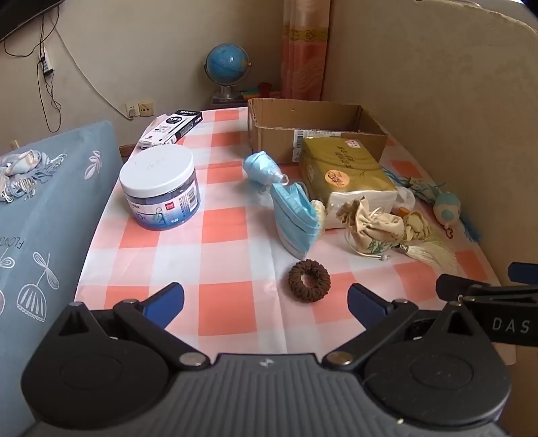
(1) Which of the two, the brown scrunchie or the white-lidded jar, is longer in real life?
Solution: The white-lidded jar.
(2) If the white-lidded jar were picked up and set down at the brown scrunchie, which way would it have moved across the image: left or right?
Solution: Right.
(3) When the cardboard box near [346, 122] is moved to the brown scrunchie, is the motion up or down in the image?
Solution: Down.
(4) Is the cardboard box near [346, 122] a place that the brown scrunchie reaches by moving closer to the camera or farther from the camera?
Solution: Farther.
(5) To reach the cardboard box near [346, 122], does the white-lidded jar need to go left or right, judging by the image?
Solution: Right.
